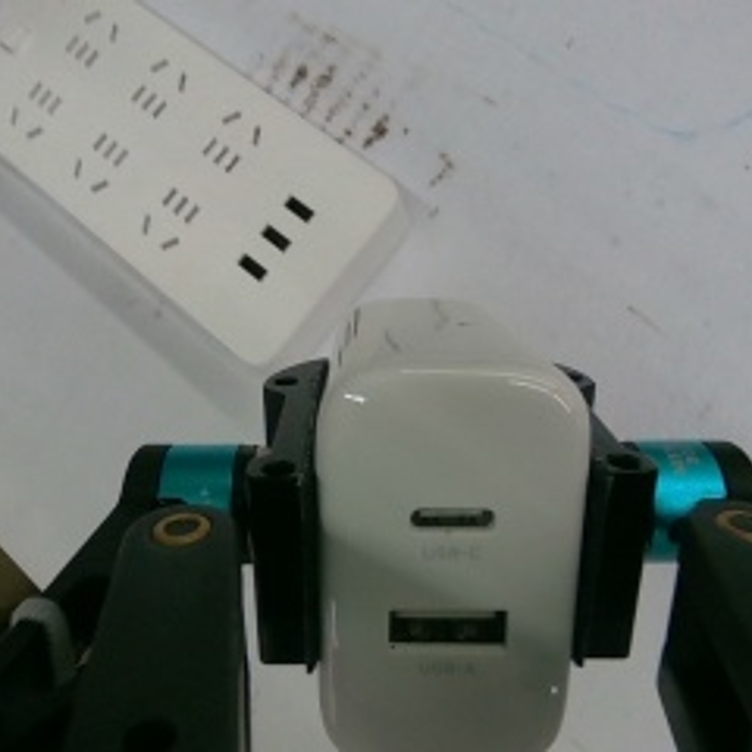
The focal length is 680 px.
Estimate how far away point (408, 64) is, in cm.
28.5
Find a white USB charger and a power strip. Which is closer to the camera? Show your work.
White USB charger: at (452, 531), depth ≈ 7.8 cm
Power strip: at (158, 173), depth ≈ 26.9 cm
Compare the depths: 7.8 < 26.9
Answer: white USB charger
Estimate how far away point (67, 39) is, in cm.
28.8
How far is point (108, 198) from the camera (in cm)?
27.2
